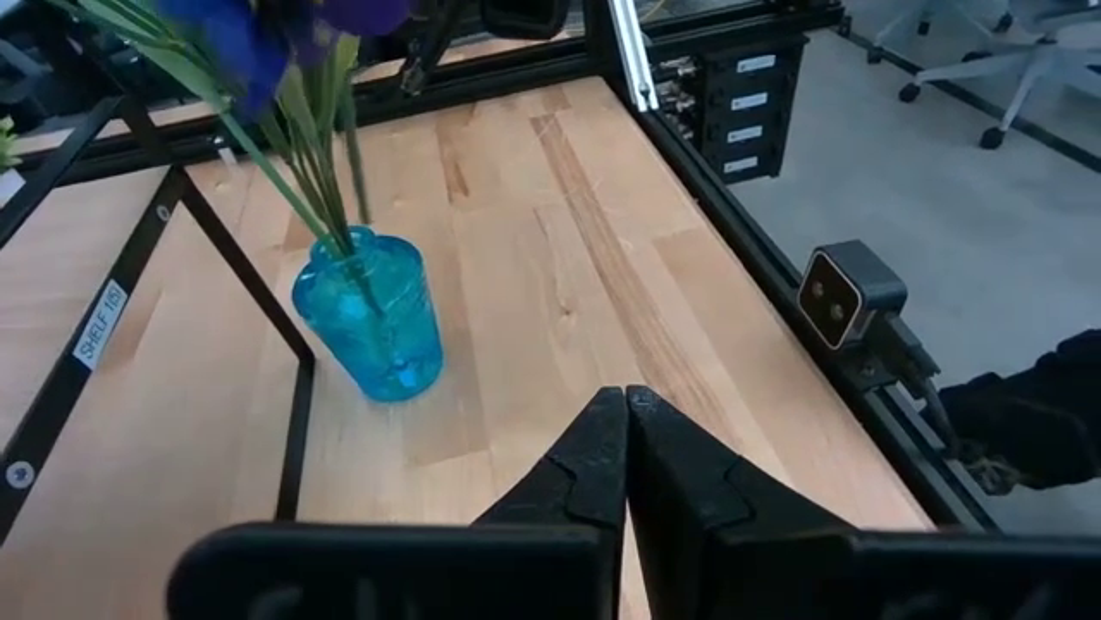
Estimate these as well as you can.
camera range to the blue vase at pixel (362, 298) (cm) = 28.5
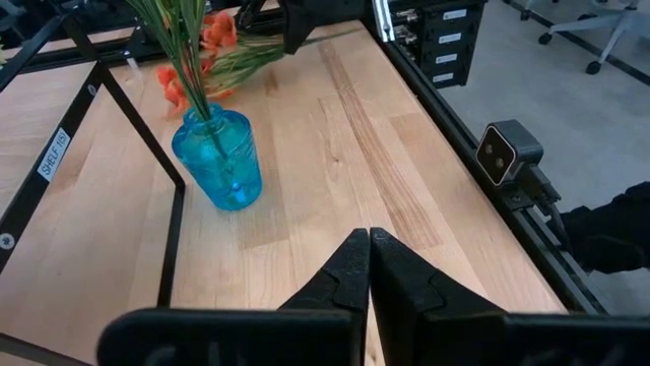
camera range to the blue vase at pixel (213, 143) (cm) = 27.8
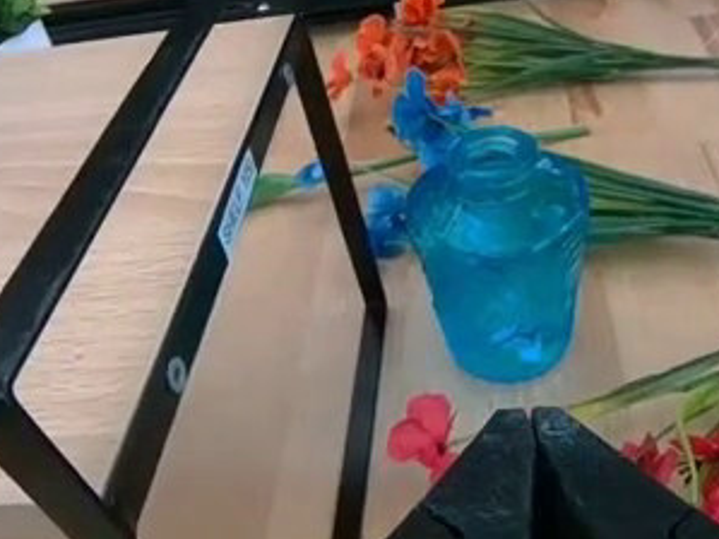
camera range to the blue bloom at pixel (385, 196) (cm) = 43.6
